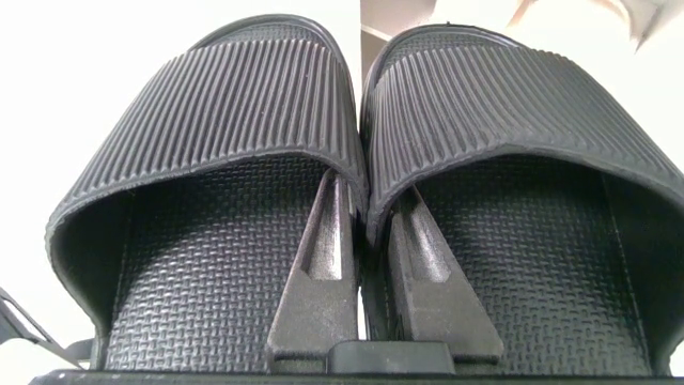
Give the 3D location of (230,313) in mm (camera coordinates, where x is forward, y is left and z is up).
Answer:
(93, 29, -33)

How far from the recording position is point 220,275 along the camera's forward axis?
0.099 metres

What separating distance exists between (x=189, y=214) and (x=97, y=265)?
0.090 ft

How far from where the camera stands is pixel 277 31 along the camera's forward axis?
0.147 metres

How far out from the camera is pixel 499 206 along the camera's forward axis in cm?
10.8

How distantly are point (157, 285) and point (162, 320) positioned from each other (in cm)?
1.0

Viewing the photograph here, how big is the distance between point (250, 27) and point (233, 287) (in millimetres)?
112

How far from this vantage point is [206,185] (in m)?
0.113

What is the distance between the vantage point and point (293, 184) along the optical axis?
112 mm

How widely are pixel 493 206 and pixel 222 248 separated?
8.3cm

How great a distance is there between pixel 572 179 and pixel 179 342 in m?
0.125

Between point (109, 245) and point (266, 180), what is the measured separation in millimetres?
48

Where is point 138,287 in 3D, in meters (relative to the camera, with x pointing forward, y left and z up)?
(0.101, 0.058, -0.028)

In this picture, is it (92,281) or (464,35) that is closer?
(92,281)

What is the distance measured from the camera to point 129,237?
10.5cm

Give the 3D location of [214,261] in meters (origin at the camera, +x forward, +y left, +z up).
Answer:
(0.101, 0.036, -0.021)

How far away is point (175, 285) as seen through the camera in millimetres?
98

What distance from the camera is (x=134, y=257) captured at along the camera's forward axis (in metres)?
0.103

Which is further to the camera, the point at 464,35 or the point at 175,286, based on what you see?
the point at 464,35

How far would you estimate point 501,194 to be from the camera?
111 millimetres

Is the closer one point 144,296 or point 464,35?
point 144,296
